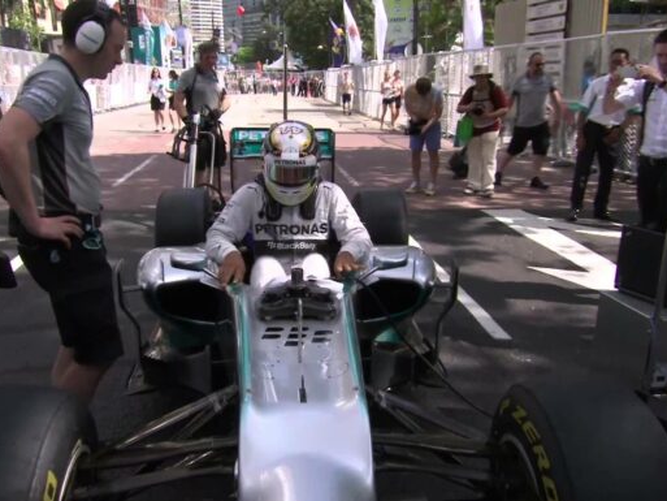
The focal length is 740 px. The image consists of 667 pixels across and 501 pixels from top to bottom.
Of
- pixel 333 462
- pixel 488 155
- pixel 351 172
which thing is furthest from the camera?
pixel 351 172

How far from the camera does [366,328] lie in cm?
352

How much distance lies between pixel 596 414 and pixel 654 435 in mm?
167

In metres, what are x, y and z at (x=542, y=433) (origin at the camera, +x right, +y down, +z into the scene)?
(0.60, 0.52, 2.12)

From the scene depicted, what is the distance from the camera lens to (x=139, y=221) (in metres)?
8.36

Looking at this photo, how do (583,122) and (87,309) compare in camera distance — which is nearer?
(87,309)

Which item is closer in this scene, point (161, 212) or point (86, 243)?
point (86, 243)

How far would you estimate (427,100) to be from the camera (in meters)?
9.96

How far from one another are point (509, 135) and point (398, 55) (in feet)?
49.6

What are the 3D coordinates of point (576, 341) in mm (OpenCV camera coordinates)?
(1597, 598, 4876)

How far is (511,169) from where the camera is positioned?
42.2 ft

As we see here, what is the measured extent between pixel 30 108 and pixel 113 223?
19.5 ft

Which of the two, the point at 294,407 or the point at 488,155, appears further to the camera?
the point at 488,155

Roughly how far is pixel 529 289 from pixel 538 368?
1.70m

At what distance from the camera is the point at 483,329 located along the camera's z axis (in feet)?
16.6

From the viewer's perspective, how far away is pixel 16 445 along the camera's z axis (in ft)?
6.41

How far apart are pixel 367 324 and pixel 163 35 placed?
57.4 meters

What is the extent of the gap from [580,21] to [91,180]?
14832 mm

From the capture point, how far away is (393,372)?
3349mm

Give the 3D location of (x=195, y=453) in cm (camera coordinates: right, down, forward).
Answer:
(-44, 65, 235)

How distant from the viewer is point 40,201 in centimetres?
274

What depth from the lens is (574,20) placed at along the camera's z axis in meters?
15.8

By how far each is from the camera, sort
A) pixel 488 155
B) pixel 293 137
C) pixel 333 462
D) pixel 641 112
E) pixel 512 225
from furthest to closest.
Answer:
pixel 488 155 > pixel 512 225 > pixel 641 112 > pixel 293 137 > pixel 333 462
